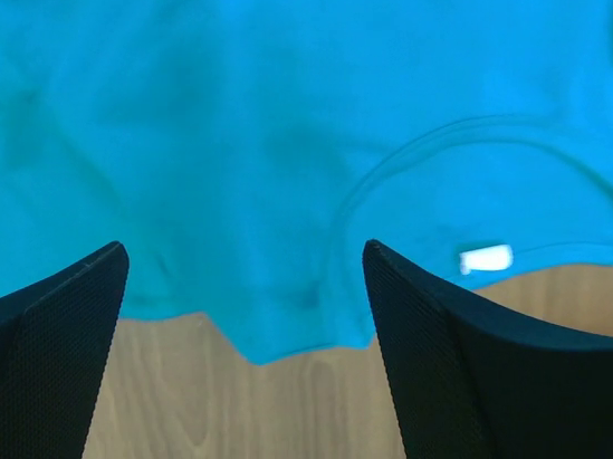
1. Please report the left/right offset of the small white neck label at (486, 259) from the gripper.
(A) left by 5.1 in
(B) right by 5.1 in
B
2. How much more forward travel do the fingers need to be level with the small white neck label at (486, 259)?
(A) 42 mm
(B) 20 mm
A
